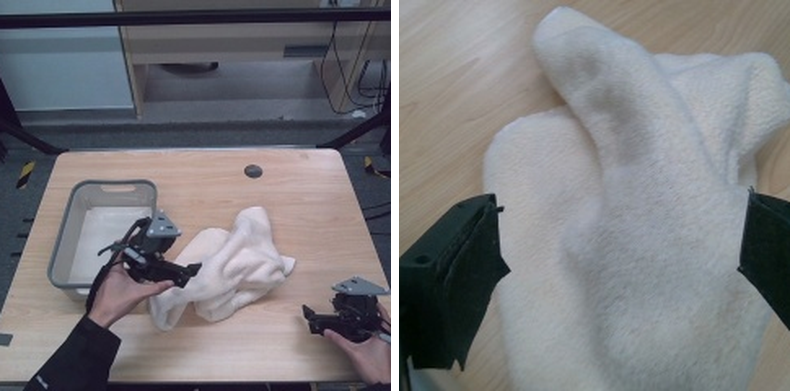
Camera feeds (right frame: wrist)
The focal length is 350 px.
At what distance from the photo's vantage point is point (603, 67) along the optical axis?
0.690 feet

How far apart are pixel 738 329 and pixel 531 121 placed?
0.637 ft

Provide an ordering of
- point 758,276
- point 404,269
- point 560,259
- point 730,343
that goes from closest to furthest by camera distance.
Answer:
point 404,269 < point 758,276 < point 730,343 < point 560,259

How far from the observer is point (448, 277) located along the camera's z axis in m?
0.07

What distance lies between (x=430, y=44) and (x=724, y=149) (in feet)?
0.97

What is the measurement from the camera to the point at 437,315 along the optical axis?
6.6cm

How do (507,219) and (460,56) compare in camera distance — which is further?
(460,56)

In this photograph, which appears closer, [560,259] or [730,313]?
[730,313]

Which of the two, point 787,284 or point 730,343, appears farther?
point 730,343

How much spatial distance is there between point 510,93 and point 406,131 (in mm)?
91

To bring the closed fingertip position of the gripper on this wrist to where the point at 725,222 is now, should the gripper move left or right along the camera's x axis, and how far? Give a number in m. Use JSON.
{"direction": "right", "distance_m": 0.049}

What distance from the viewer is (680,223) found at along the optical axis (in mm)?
155

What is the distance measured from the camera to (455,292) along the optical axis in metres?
0.07

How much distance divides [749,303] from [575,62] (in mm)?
176

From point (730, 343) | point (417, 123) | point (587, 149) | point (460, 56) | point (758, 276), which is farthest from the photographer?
point (460, 56)

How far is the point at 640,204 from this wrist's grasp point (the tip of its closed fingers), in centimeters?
5.4

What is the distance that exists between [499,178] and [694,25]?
0.26 meters

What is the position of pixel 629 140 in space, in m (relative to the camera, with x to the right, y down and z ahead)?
(0.018, -0.029, 0.188)

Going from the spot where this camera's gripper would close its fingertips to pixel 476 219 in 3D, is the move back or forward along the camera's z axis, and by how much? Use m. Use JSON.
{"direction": "back", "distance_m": 0.027}

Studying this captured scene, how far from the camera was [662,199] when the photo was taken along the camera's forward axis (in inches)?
6.32

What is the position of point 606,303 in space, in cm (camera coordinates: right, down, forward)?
(0.6, 5.1, 16.6)

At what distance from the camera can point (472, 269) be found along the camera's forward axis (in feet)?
0.27

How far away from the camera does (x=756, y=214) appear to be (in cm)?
9.4

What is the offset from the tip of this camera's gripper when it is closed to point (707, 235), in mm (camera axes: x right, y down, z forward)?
(41, 9, 37)

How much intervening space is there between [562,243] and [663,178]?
8.6 cm

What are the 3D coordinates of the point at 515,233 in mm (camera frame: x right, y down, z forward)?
(-52, 25, 230)

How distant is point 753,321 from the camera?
0.15 meters
